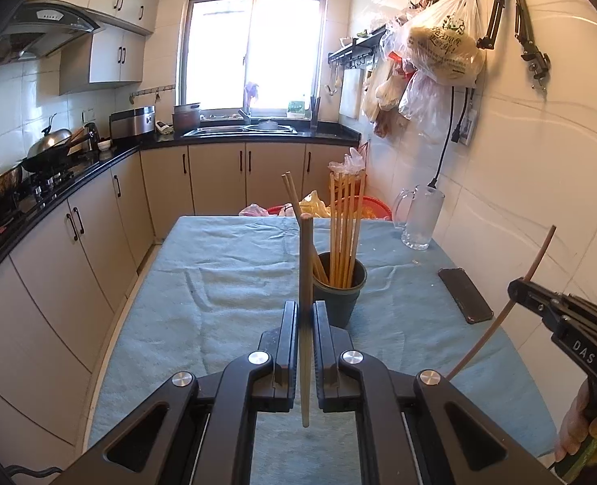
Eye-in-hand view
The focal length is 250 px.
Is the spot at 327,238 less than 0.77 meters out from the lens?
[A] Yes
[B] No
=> A
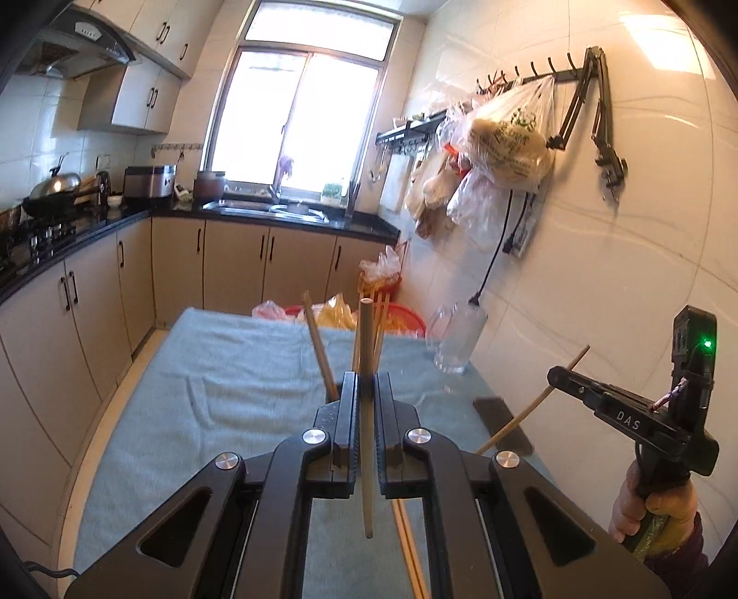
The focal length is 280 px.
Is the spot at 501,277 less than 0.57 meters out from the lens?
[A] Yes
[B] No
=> B
